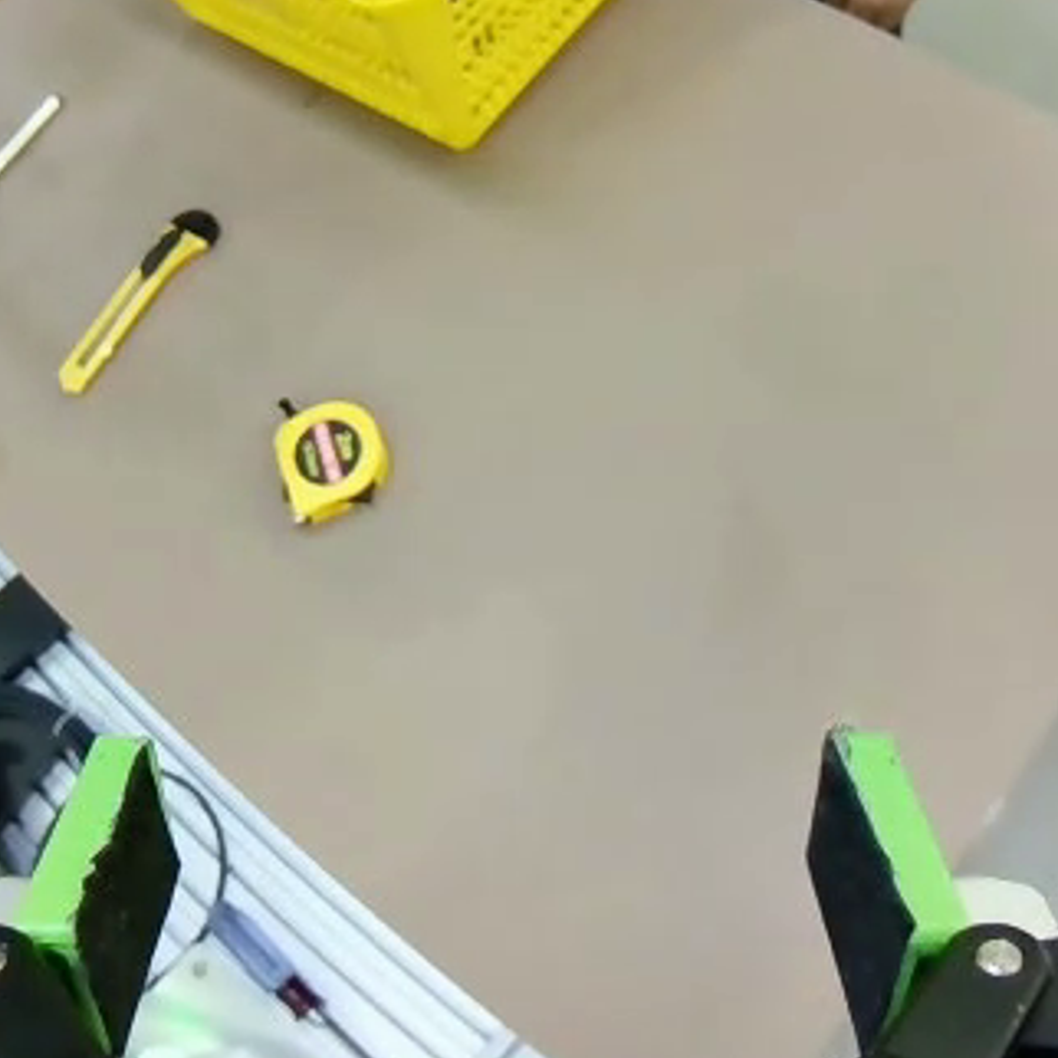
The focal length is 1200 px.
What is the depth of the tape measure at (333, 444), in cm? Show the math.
Actual size: about 6.4 cm
Endpoints: (333, 402), (333, 517)
Apparent size = 517 - 402 = 115 px
Distance from the camera = focal length * actual size / apparent size = 1200 * 6.4 / 115 = 66.8 cm
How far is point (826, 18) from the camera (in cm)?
72.9
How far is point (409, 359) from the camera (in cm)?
68.6
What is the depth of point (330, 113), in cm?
77.8
